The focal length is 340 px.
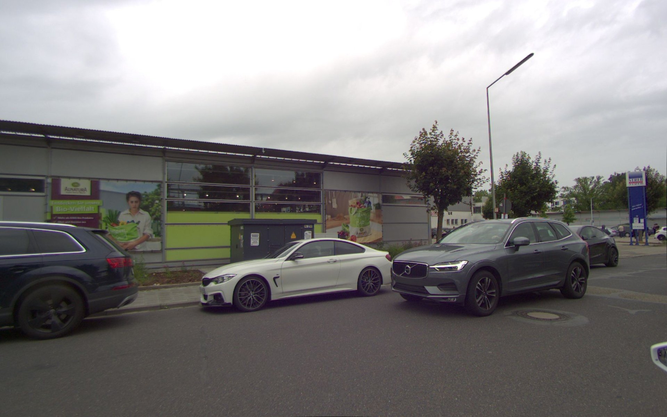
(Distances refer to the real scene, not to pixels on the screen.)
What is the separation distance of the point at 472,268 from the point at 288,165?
12.7 meters

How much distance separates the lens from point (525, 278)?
622 centimetres

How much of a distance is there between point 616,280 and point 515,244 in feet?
14.8

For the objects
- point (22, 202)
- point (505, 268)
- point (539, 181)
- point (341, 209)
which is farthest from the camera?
point (539, 181)

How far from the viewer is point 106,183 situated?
1323 cm

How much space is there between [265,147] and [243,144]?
0.96 meters

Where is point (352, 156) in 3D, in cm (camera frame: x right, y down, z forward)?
(82, -267, 1747)

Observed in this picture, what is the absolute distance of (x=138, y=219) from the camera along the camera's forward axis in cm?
1375

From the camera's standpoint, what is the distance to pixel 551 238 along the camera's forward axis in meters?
6.92

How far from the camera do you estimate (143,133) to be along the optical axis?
1387 centimetres

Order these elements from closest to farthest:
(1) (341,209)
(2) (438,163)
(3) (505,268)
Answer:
(3) (505,268) → (2) (438,163) → (1) (341,209)

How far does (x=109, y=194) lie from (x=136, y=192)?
881 millimetres

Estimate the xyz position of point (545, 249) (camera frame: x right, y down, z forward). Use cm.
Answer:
(413, 73, 675)

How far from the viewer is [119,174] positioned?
13519mm

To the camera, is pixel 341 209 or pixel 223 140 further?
pixel 341 209

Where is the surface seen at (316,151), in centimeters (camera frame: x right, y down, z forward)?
(-91, -273, 1637)

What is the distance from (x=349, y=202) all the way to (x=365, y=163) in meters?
2.32

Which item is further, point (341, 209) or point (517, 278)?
point (341, 209)

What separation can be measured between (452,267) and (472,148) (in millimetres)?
13610

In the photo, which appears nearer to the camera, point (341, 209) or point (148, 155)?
point (148, 155)

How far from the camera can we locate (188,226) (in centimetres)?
1471

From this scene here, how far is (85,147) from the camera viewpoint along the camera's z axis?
13.0 m

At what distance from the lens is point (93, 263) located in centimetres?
534
